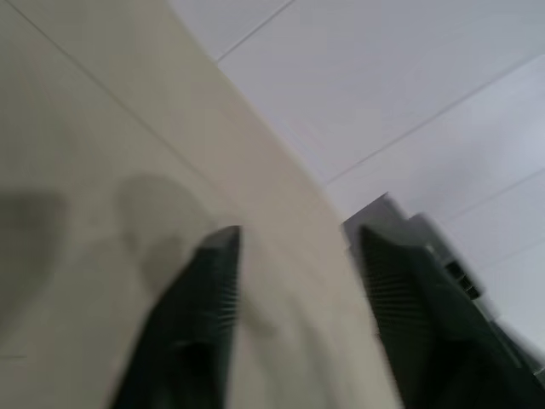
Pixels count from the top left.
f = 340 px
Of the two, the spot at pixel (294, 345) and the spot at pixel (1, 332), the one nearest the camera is the spot at pixel (1, 332).
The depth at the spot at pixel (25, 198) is 12.9cm.
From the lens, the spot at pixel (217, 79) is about 53.1cm away.
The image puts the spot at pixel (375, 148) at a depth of 76.1cm.
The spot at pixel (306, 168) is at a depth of 76.9cm.
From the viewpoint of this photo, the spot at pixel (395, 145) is 76.2cm away.
